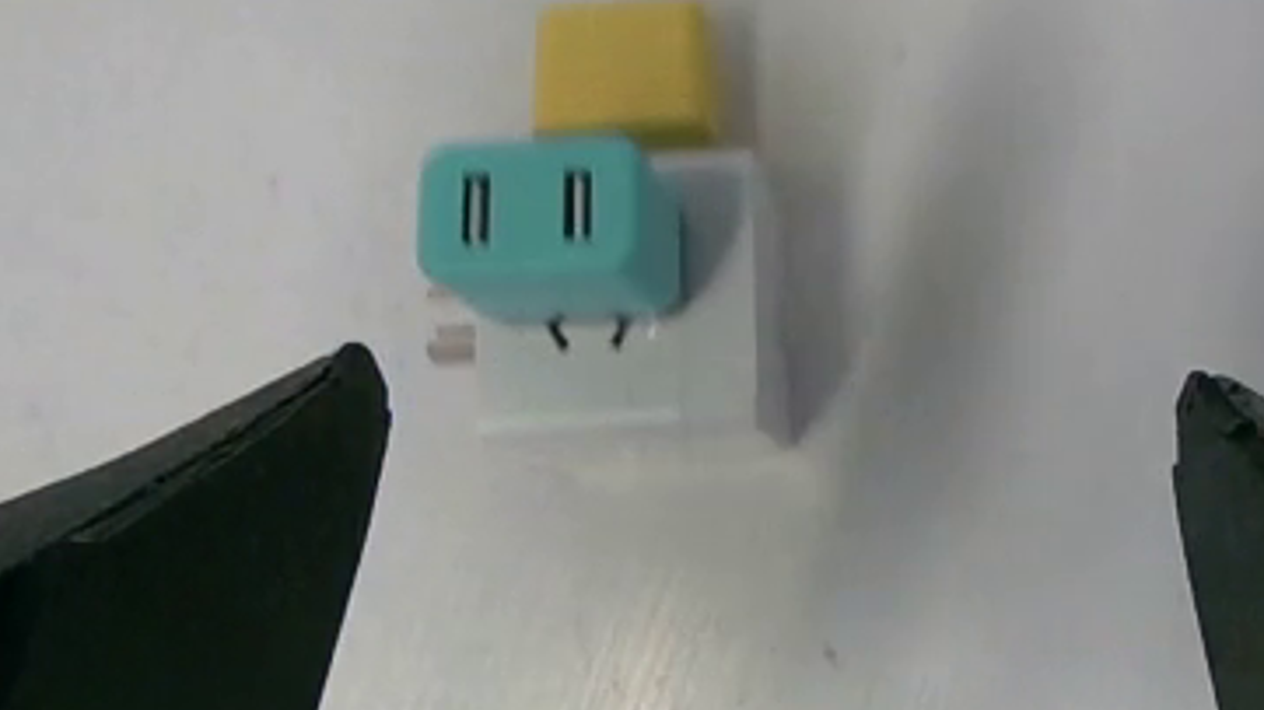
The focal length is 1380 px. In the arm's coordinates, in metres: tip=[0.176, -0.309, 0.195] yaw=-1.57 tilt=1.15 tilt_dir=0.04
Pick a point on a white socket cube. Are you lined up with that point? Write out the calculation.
White socket cube: at (695, 337)
Spot straight below the gripper: (868, 518)
Offset right in the image ≈ -0.032 m
Offset up in the image ≈ 0.031 m
Image right, in the arm's axes = (cos(yaw), sin(yaw)) = (cos(-1.57), sin(-1.57)) = (0.001, -1.000)
Image up, in the arm's axes = (-sin(yaw), cos(yaw)) = (1.000, 0.001)
Move = offset right · image right + offset up · image up = -0.032 · (0.001, -1.000) + 0.031 · (1.000, 0.001) = (0.031, 0.032) m
Target = tip + move = (0.176, -0.309) + (0.031, 0.032) = (0.207, -0.277) m
Length of the move = √(0.031² + 0.032²) = 0.045 m
Lined up (within 0.02 m)? 0.045 ≥ 0.02, so no
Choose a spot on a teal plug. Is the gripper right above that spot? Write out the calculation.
Teal plug: at (544, 232)
Spot straight below the gripper: (868, 518)
Offset right in the image ≈ -0.051 m
Offset up in the image ≈ 0.041 m
Image right, in the arm's axes = (cos(yaw), sin(yaw)) = (cos(-1.57), sin(-1.57)) = (0.001, -1.000)
Image up, in the arm's axes = (-sin(yaw), cos(yaw)) = (1.000, 0.001)
Move = offset right · image right + offset up · image up = -0.051 · (0.001, -1.000) + 0.041 · (1.000, 0.001) = (0.041, 0.051) m
Target = tip + move = (0.176, -0.309) + (0.041, 0.051) = (0.217, -0.258) m
Length of the move = √(0.041² + 0.051²) = 0.065 m
Lined up (within 0.02 m)? 0.065 ≥ 0.02, so no
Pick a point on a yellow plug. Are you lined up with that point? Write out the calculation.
Yellow plug: at (624, 64)
Spot straight below the gripper: (868, 518)
Offset right in the image ≈ -0.055 m
Offset up in the image ≈ 0.100 m
Image right, in the arm's axes = (cos(yaw), sin(yaw)) = (cos(-1.57), sin(-1.57)) = (0.001, -1.000)
Image up, in the arm's axes = (-sin(yaw), cos(yaw)) = (1.000, 0.001)
Move = offset right · image right + offset up · image up = -0.055 · (0.001, -1.000) + 0.100 · (1.000, 0.001) = (0.100, 0.055) m
Target = tip + move = (0.176, -0.309) + (0.100, 0.055) = (0.276, -0.254) m
Length of the move = √(0.100² + 0.055²) = 0.114 m
Lined up (within 0.02 m)? 0.114 ≥ 0.02, so no
